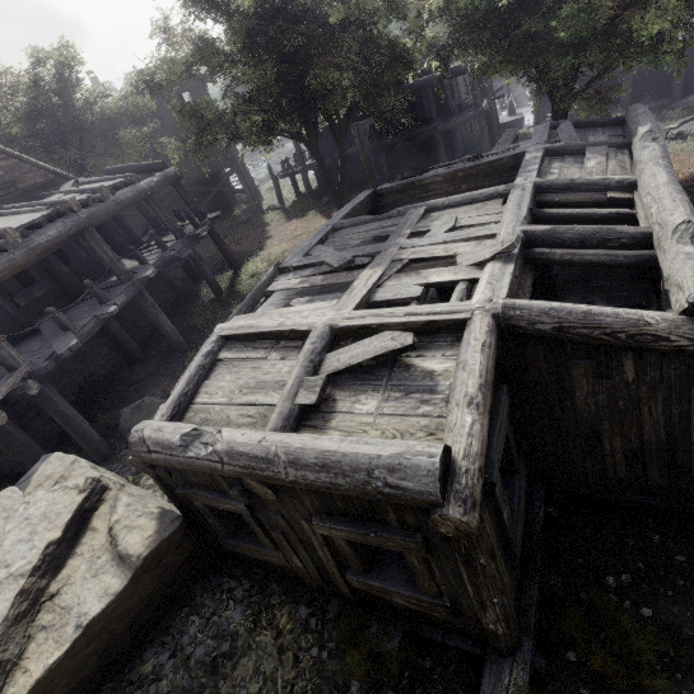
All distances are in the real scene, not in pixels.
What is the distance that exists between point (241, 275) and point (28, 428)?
32.8ft

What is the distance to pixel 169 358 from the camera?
46.9ft

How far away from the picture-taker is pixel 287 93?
50.6 feet

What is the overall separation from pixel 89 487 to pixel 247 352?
129 inches

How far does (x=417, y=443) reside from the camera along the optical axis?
3.64m

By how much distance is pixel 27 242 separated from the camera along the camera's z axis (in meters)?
10.5

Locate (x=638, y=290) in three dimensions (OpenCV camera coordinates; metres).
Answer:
(6.58, -1.26, 8.84)

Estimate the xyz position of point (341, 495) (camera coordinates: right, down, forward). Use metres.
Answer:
(-0.04, 1.52, 4.18)

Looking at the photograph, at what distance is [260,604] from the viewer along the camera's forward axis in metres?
6.20

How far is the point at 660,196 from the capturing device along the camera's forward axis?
5747mm

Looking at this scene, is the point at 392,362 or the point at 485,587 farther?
the point at 392,362

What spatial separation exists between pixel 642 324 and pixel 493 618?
3.47 m

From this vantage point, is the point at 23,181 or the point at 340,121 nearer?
the point at 23,181

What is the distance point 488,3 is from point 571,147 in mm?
7068

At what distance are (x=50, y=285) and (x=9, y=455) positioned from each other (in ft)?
16.7

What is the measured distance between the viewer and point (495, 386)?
4.82 m

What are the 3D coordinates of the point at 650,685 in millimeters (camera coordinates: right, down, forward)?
(3077, 3427, 3980)

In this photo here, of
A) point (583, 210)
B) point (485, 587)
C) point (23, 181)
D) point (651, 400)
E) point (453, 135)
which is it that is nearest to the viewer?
point (485, 587)

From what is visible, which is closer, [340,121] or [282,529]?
[282,529]

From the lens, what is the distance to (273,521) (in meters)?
5.29

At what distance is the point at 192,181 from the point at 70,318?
847 inches

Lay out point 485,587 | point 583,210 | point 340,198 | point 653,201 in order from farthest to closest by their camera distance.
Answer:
point 340,198, point 583,210, point 653,201, point 485,587

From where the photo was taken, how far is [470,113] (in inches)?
856
